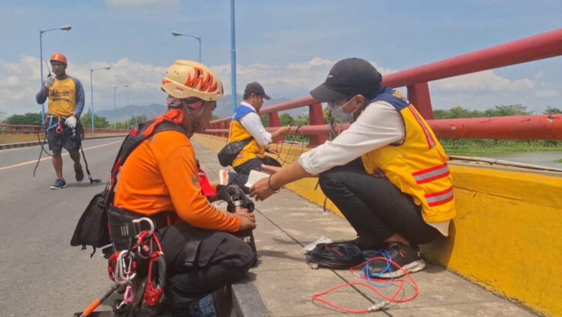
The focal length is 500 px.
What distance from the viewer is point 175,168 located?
2.76 meters

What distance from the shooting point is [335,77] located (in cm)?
326

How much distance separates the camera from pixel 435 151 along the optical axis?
304 cm

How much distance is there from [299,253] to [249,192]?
61cm

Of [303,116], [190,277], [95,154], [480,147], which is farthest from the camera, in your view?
[95,154]

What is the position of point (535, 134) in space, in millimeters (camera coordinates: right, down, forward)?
(1302, -125, 2531)

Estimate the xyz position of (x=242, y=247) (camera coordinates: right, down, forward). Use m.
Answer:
(-0.23, 0.54, 3.01)

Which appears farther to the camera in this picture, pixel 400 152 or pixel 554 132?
pixel 400 152

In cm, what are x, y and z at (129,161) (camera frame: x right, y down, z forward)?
(-89, 2, 291)

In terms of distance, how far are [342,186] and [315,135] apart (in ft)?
10.5

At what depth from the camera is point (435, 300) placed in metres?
2.66

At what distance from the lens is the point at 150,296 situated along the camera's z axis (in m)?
2.70

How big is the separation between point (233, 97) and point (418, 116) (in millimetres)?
17484

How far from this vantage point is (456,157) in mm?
3676

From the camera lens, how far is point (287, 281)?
3049 mm

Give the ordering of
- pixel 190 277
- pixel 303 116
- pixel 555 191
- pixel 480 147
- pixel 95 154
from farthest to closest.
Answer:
pixel 95 154 → pixel 303 116 → pixel 480 147 → pixel 190 277 → pixel 555 191

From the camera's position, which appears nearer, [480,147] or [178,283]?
[178,283]

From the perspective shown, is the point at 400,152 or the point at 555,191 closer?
the point at 555,191

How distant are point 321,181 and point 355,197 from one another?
0.88ft

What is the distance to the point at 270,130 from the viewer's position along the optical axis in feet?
25.3

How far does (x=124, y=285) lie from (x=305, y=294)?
102cm

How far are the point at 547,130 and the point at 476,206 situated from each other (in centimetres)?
64

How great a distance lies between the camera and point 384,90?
3.27 metres
